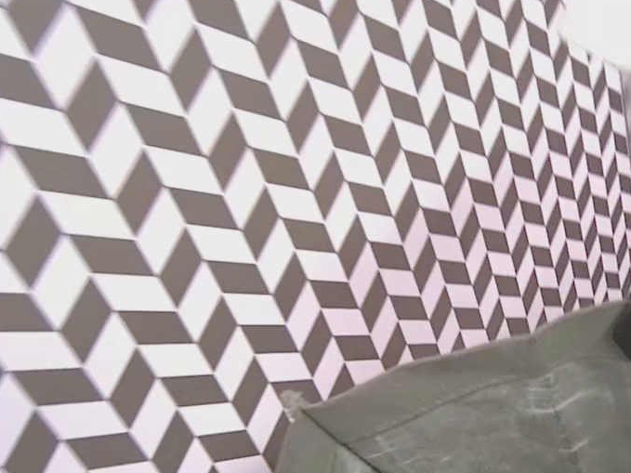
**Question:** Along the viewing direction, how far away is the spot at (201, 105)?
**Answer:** 0.382 meters

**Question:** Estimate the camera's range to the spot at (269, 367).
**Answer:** 0.428 meters

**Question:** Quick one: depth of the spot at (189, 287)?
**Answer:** 0.391 meters

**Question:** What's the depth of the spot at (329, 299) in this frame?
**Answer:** 0.450 meters

